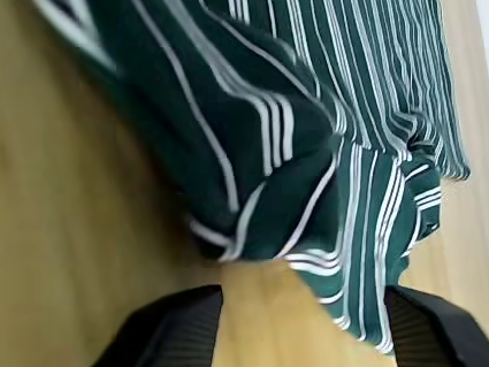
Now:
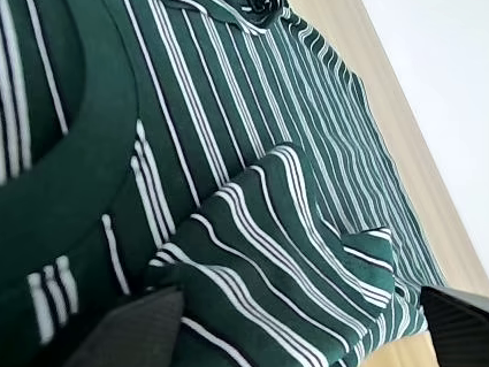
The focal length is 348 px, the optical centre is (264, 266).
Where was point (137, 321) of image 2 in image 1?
on the gripper
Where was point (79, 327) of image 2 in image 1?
on the gripper
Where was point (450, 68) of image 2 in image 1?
out of view
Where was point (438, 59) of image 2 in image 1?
out of view
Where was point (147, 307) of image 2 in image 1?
on the gripper
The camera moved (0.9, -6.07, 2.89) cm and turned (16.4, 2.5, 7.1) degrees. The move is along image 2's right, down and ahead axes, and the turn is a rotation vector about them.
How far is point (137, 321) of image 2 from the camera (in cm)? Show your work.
Match in image 1: it moves with the camera, so can't triangulate
Estimated depth ≈ 7.3 cm
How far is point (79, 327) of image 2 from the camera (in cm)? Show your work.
Match in image 1: it moves with the camera, so can't triangulate
Estimated depth ≈ 6.3 cm
